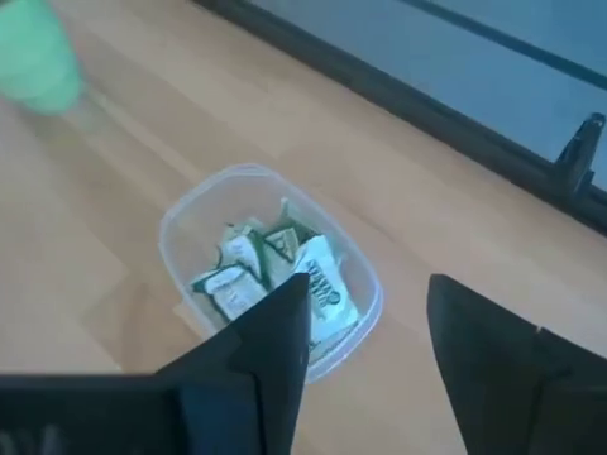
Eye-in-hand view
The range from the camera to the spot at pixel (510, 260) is 0.285m.
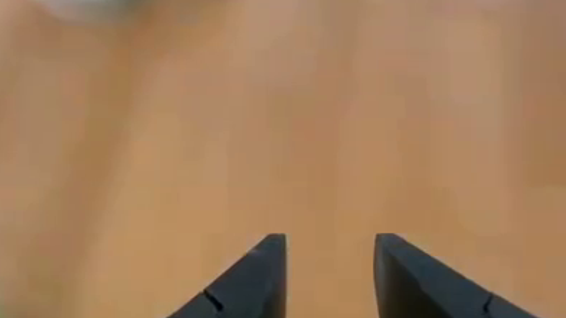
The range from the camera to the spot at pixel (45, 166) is 0.300m.
